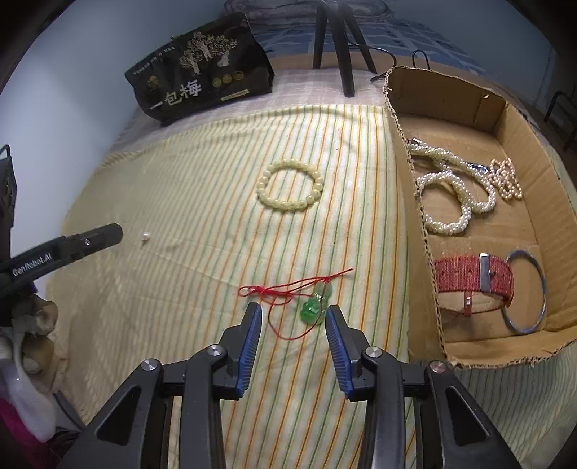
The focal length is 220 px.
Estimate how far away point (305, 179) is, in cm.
19.3
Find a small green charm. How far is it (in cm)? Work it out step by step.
Pixel: (311, 310)
Edge pixels: (309, 324), (323, 281)
Size in pixels = sqrt((323 - 309)**2 + (324 - 281)**2) = 45 px
Real size ~ 3.1 cm
Depth = focal length * real size / size in pixels = 220 * 3.1 / 45 = 15.2 cm
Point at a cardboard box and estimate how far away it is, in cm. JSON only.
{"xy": [449, 113], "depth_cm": 17.3}
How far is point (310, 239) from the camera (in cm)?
16.8
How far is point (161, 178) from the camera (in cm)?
24.8
